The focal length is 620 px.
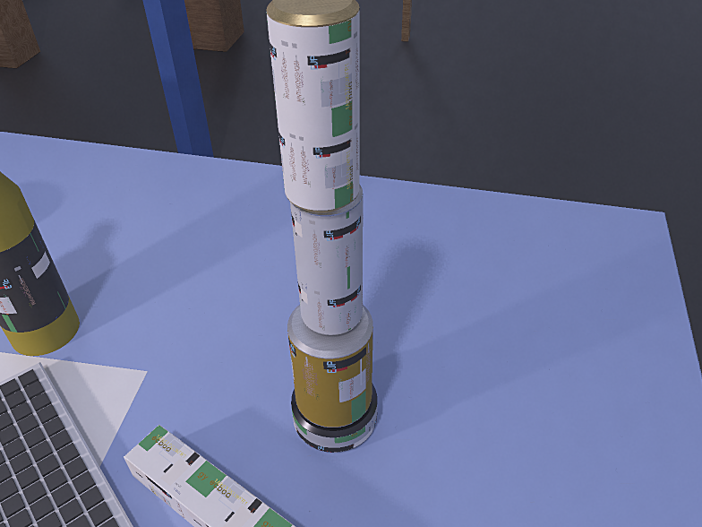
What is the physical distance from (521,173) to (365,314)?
165.2cm

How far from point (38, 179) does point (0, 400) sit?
43.5 centimetres

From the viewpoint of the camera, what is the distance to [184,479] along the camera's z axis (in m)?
0.54

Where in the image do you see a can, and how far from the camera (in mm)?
(329, 266), 461 mm

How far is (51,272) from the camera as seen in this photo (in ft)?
2.16

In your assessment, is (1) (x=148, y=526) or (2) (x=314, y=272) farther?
(1) (x=148, y=526)

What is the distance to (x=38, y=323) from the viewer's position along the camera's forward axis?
2.181 ft

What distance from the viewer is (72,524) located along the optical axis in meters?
0.53

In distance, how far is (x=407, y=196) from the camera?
0.91m

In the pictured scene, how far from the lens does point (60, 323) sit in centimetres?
68.6

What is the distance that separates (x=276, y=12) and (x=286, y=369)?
0.42 m

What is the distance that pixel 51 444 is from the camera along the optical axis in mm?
593

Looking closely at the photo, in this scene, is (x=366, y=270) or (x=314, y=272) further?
(x=366, y=270)

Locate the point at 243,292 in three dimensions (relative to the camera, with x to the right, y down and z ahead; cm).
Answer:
(-13.2, 3.6, 76.3)

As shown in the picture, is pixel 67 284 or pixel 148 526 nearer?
pixel 148 526

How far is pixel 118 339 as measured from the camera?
2.326ft

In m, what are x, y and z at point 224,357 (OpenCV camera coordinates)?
(-0.141, 0.104, 0.688)

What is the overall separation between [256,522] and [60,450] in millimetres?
213
